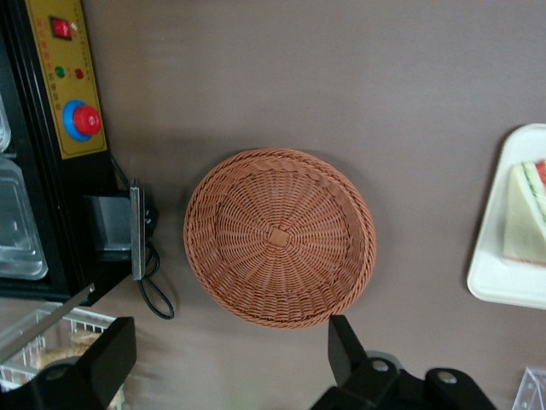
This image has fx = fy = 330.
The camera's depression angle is 69 deg.
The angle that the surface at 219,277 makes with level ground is 54 deg.
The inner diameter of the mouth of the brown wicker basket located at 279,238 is 272 millimeters.
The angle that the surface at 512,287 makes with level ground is 1 deg.
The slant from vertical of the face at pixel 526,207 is 89 deg.
